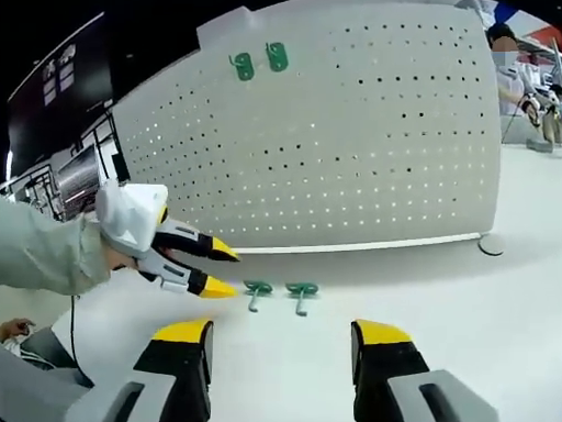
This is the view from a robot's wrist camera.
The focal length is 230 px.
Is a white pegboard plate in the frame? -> yes
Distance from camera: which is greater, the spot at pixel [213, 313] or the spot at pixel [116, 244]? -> spot at pixel [213, 313]
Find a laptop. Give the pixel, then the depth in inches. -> laptop not found
